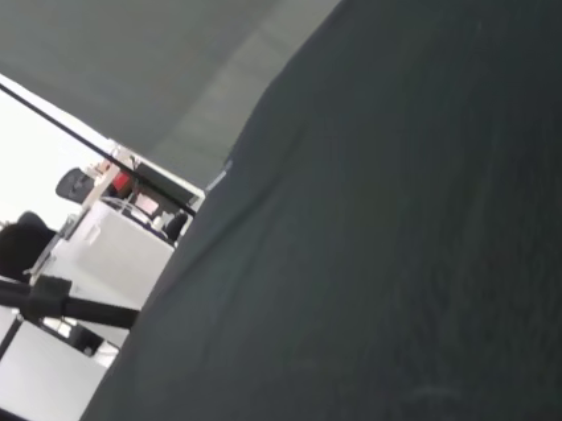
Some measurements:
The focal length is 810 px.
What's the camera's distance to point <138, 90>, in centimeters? 248.2 cm
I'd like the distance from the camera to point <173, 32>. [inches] 87.6 in
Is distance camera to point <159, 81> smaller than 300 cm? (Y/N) Y
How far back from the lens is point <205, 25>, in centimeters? 217.1 cm
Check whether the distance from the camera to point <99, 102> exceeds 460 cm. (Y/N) N
